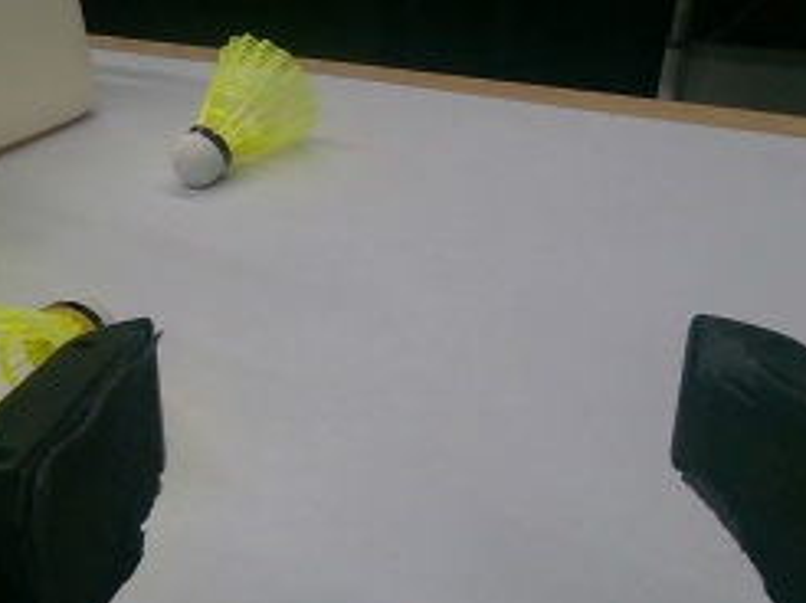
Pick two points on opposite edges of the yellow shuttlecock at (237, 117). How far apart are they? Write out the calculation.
Actual span ≈ 5.0 cm
Edges: (204, 102), (290, 142)
Span in pixels = √((290 − 204)² + (142 − 102)²) = 95 px
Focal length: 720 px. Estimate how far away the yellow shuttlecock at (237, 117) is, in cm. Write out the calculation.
Distance from the camera = focal length × actual span / span in pixels = 720 × 5.0 / 95 = 37.9 cm
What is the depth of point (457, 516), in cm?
18.6
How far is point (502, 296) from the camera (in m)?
0.272
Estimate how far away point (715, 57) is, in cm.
153.1
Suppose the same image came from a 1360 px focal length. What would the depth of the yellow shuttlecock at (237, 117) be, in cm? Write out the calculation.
Distance from the camera = focal length × actual span / span in pixels = 1360 × 5.0 / 95 = 71.6 cm
